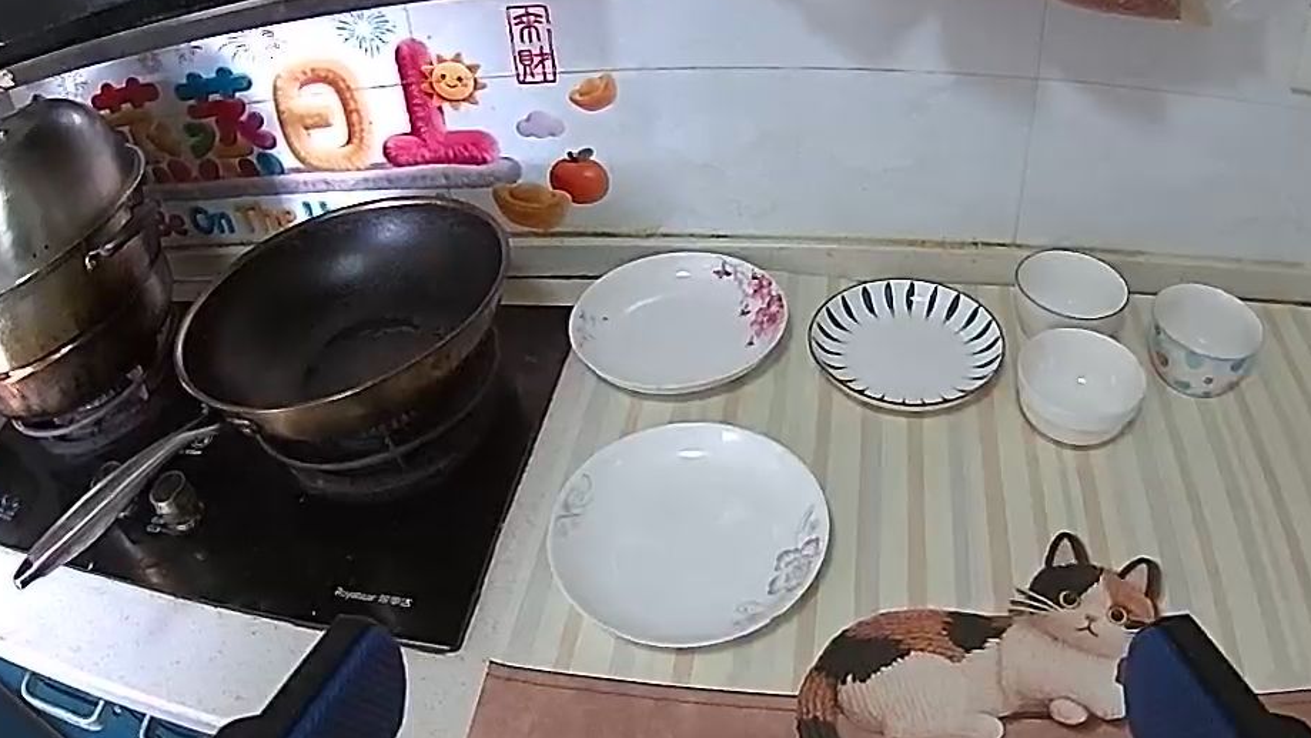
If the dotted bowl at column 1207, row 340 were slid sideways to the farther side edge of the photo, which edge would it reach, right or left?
Left.
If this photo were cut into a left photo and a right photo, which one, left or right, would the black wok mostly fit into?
Left.
